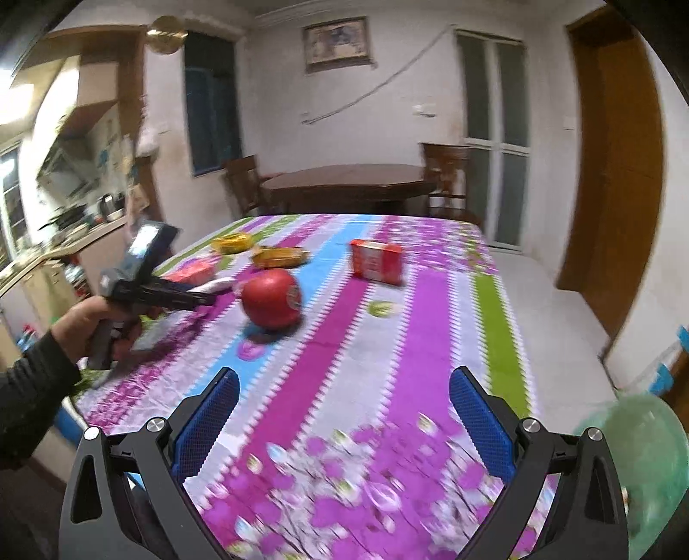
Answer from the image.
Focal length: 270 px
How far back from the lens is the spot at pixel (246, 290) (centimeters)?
28.8 centimeters
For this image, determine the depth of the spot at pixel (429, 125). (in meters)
1.851 meters
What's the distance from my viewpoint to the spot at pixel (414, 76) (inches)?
64.3 inches
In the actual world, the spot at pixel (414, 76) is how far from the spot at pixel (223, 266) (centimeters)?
230.0 centimeters
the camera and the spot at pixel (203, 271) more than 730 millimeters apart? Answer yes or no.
no
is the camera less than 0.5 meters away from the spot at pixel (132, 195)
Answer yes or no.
no
